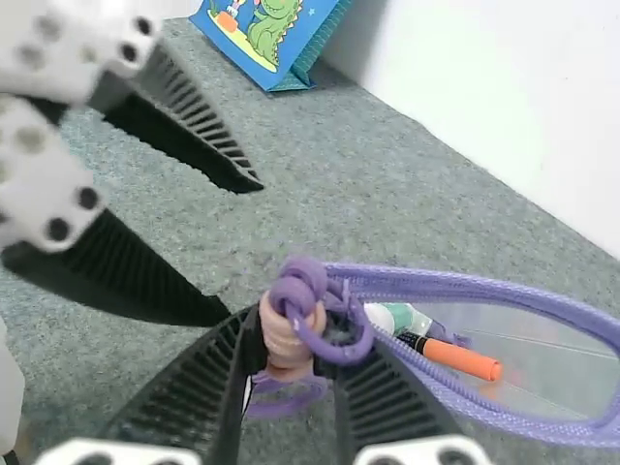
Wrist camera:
ok so point (66, 217) and point (177, 409), which one is further away from the camera in this shot
Format: JSON
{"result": "point (66, 217)"}
Quick one: depth of point (521, 246) (m)? Format: JSON
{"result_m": 0.445}
How much farther from the viewer is point (286, 103) than point (269, 342) (m)? Format: JSON
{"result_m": 0.436}
Any idea how far point (408, 222) is from point (269, 342) (m)? Format: JSON
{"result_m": 0.340}
